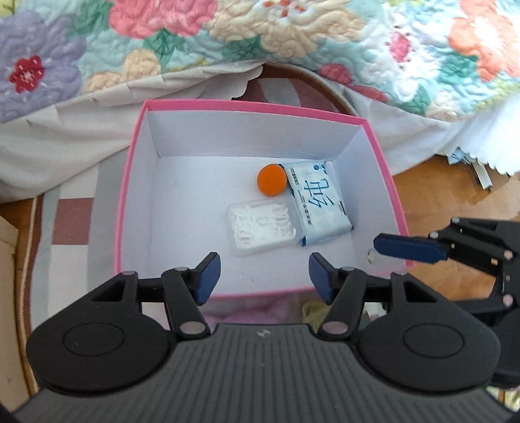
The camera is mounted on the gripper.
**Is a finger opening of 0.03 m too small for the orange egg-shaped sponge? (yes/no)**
yes

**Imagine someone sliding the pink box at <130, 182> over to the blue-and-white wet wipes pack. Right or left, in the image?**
right

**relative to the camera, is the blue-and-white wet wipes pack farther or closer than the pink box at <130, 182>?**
farther

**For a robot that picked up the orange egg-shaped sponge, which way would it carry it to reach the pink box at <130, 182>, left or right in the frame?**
left

